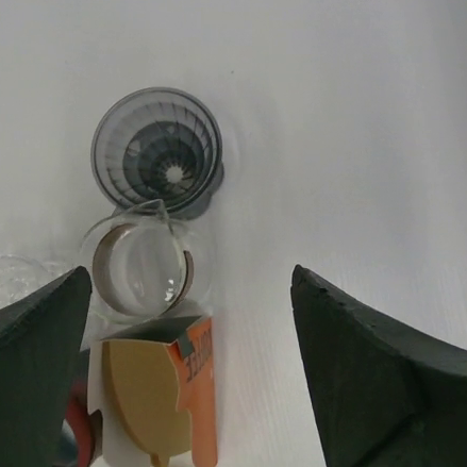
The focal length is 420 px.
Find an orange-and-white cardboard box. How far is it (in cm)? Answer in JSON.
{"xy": [150, 378], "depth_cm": 27.5}
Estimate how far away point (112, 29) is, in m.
0.436
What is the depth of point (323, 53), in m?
0.405
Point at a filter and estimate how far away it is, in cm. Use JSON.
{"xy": [156, 144], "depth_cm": 37.8}
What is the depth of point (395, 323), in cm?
9.6
